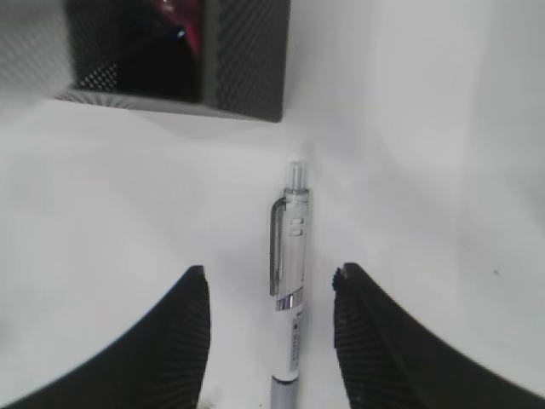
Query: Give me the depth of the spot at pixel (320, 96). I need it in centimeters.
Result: 17.0
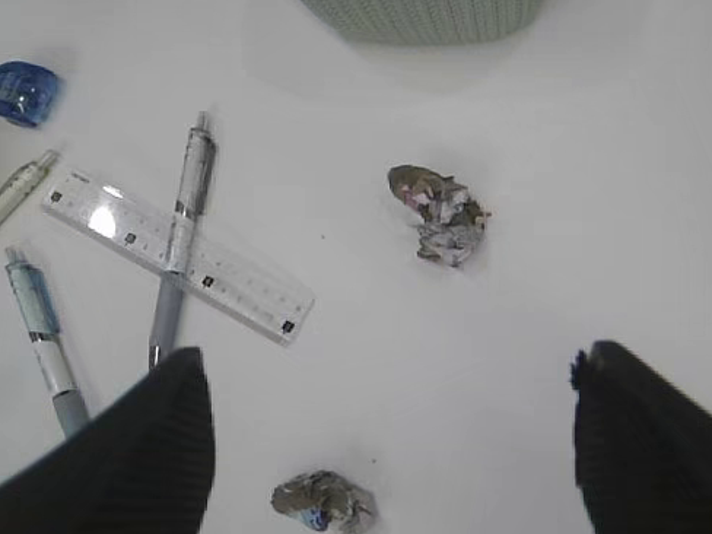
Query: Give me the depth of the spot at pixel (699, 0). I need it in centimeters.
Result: 35.6
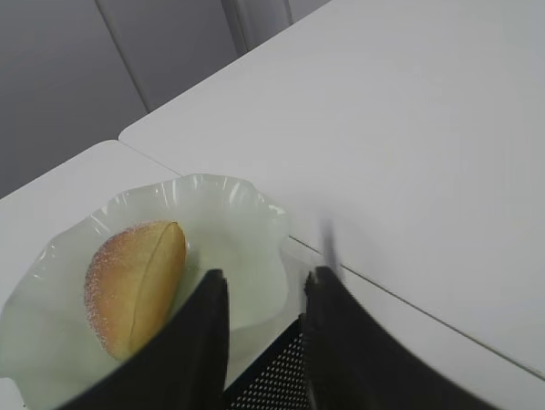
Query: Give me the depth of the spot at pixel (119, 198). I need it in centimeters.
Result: 41.8
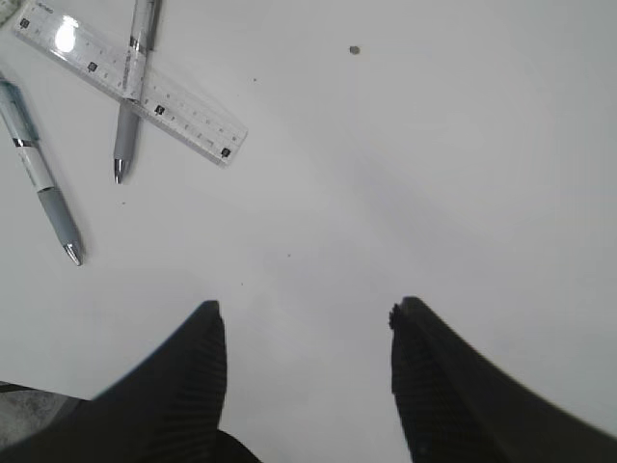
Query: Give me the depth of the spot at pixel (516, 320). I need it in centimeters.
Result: 29.6
